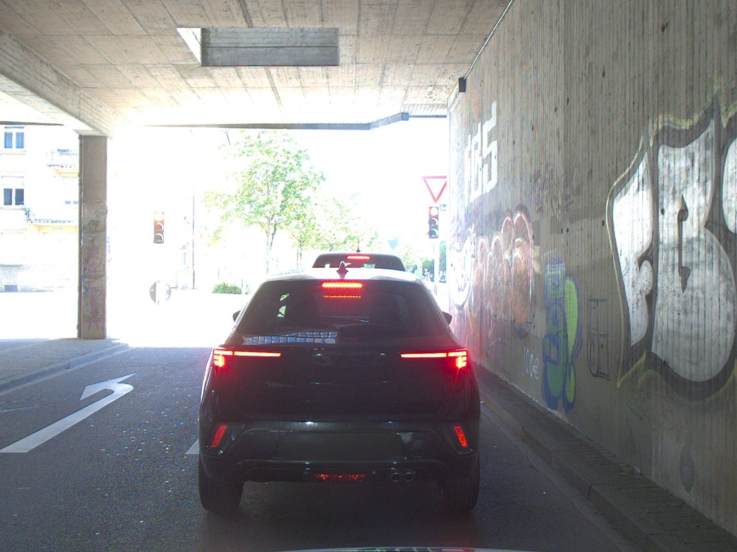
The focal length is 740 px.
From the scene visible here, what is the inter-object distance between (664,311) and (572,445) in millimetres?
1787

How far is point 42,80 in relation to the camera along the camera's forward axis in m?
12.0

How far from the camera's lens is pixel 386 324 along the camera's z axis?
4.47 m

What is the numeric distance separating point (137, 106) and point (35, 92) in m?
3.65

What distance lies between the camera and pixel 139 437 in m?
6.84

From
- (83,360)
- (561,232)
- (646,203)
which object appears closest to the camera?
(646,203)

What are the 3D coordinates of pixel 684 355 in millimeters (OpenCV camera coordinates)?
(2088, 501, 4892)

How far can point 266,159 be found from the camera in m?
53.2

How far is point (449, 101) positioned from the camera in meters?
15.3

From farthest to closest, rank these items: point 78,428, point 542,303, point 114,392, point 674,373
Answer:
1. point 114,392
2. point 542,303
3. point 78,428
4. point 674,373

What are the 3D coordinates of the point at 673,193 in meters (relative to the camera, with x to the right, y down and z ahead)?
(2.08, -0.53, 5.05)

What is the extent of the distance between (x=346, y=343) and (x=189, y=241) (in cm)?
5734

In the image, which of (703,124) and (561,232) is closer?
(703,124)

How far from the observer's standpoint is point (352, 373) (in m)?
4.25

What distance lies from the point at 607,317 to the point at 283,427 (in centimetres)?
314

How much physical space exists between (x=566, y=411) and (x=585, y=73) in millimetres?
3174

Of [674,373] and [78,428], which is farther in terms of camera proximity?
[78,428]

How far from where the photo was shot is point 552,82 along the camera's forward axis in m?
7.97

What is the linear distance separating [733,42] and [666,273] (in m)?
1.54

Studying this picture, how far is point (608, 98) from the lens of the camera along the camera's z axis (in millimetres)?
6276

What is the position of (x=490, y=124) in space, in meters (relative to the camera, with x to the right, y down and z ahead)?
(1.88, -2.22, 11.42)

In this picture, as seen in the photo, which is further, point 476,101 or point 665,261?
point 476,101

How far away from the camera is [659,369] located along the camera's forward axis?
527cm
